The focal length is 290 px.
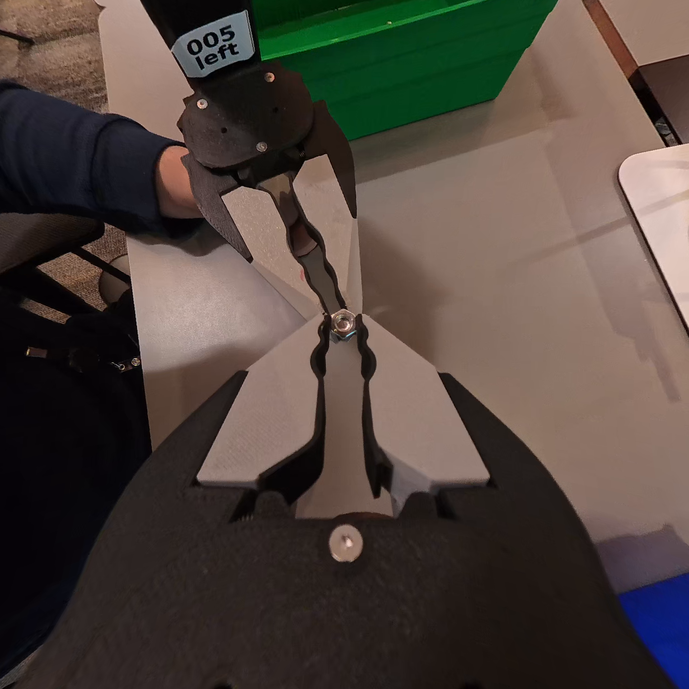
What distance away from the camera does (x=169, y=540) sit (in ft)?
0.17

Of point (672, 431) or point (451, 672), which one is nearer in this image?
point (451, 672)

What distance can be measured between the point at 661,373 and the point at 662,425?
0.155 feet

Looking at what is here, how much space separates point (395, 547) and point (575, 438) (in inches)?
11.24

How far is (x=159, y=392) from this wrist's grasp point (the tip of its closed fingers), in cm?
21.4

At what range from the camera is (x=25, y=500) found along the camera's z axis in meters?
0.24

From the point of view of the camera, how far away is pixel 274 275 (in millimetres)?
157

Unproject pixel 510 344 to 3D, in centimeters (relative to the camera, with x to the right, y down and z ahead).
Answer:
(15.6, 0.0, 27.1)

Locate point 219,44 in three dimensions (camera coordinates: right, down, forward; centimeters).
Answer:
(-6.2, -14.8, 14.3)

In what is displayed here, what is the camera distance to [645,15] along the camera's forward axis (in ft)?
1.14

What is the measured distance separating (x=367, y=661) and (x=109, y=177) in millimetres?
361

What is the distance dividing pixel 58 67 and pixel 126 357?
75.03 inches

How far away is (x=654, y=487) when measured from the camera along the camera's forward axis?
0.802ft

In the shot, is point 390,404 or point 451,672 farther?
point 390,404

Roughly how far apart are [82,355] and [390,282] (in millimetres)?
338

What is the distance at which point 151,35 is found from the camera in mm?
354

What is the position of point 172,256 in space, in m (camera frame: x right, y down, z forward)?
(-0.176, -0.091, 0.296)

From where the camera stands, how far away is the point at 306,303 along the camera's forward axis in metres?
0.16

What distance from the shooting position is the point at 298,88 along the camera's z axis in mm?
161

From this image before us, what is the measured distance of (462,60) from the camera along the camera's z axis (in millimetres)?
262

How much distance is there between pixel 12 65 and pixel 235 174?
221.3 cm

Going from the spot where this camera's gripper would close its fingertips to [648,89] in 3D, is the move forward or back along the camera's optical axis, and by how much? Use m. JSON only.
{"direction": "forward", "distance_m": 0.175}

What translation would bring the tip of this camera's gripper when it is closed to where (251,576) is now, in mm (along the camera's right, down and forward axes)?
(-14, 51, -107)

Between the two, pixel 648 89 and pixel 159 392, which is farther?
pixel 648 89

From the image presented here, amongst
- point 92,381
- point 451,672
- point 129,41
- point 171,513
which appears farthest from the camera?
point 129,41

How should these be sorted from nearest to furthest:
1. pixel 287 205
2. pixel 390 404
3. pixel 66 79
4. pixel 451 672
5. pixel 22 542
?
pixel 451 672, pixel 390 404, pixel 287 205, pixel 22 542, pixel 66 79

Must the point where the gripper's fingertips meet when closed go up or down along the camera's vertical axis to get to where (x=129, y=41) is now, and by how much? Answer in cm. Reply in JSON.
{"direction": "up", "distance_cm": 35.5}
